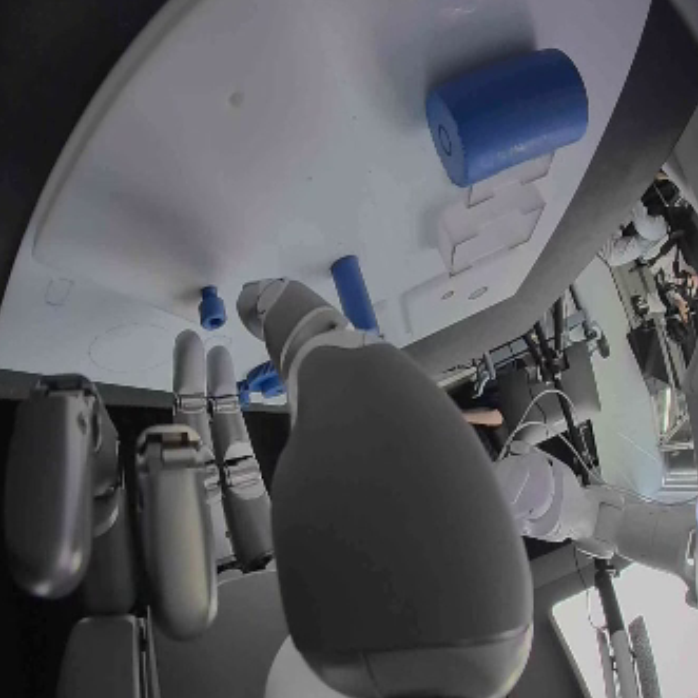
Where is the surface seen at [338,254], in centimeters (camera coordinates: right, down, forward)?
(-0.5, -4.3, 16.0)

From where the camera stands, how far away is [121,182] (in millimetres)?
66

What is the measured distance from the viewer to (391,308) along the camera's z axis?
0.265m

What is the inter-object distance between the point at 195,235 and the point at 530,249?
0.297 metres

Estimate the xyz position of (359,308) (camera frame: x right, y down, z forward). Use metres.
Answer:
(0.006, -0.016, 0.146)

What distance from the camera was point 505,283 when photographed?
0.322 m

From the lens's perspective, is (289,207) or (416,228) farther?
(416,228)

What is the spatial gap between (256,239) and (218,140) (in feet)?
0.148

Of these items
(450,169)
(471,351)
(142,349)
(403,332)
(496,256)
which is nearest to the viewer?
(450,169)

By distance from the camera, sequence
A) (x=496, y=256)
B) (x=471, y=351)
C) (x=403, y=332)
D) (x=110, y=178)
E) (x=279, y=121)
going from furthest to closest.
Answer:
(x=471, y=351), (x=403, y=332), (x=496, y=256), (x=279, y=121), (x=110, y=178)

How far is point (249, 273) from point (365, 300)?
2.36 inches

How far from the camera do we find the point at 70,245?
6.7cm

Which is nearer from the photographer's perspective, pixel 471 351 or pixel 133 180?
pixel 133 180

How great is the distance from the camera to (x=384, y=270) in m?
0.206

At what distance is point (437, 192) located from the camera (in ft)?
0.503

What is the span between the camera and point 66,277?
3.35 inches

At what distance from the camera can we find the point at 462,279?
0.246m

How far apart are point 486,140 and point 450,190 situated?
68 millimetres

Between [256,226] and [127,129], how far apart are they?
2.41 inches

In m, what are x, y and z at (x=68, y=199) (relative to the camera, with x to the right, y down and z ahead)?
(-0.086, -0.044, 0.058)

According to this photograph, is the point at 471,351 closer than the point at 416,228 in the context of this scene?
No

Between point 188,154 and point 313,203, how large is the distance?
5.8 cm

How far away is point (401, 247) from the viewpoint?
18.8cm
